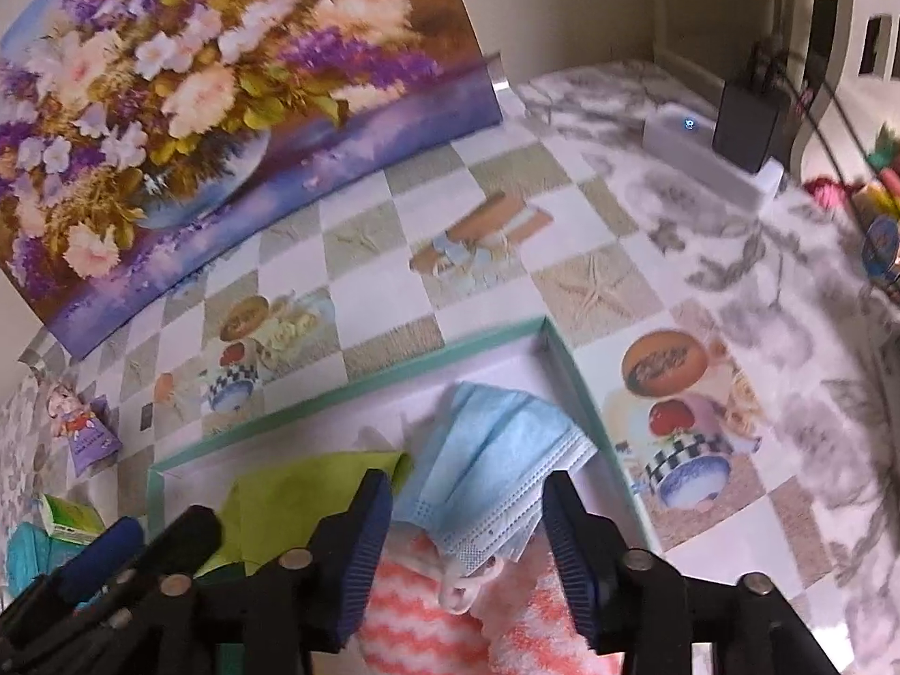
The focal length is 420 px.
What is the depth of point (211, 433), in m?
0.27
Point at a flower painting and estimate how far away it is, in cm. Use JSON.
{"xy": [251, 50], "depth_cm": 23.9}
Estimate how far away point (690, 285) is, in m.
0.23
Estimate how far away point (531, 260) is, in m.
0.27
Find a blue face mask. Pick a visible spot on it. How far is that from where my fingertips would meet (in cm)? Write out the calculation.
Where the fingertips would meet: pixel (465, 484), depth ≈ 12.9 cm
Blue face mask: pixel (472, 490), depth ≈ 18.0 cm
Forward = object depth - fingertip depth = 18.0 - 12.9 = 5.1 cm
Right of the fingertips ≈ 0.3 cm
Down from the fingertips ≈ 1.7 cm
Distance = √(forward² + right² + down²) = √(5.1² + 0.3² + 1.7²) = 5.4 cm
